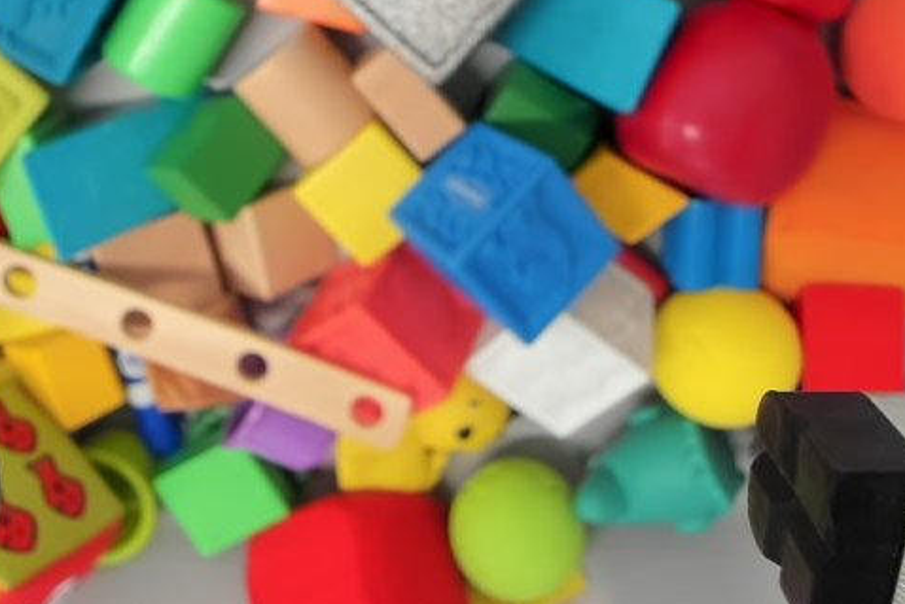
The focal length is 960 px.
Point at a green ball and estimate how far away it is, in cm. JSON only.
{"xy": [517, 529], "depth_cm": 42.0}
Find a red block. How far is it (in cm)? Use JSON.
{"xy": [356, 557], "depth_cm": 41.0}
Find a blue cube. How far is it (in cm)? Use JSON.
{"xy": [502, 230], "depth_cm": 33.8}
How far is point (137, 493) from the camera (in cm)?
44.1
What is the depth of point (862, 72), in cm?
37.6
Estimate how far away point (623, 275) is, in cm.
41.4
